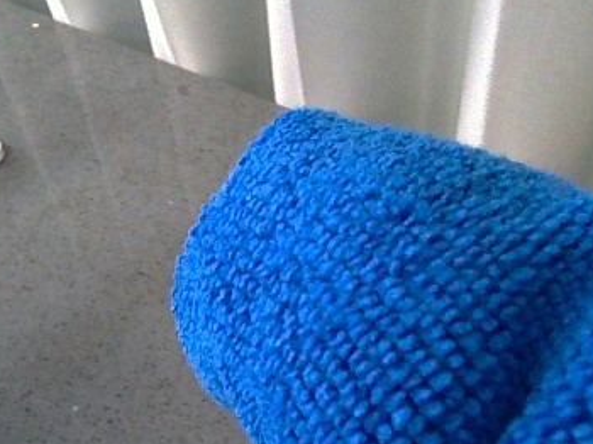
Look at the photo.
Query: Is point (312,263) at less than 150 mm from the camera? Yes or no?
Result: Yes
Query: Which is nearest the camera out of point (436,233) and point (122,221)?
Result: Point (436,233)
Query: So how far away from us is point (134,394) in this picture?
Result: 381 mm
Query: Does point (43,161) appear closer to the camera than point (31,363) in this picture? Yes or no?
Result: No
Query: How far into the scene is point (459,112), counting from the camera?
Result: 501 mm
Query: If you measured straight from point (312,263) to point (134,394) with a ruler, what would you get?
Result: 341 mm
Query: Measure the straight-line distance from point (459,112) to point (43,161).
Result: 329 mm
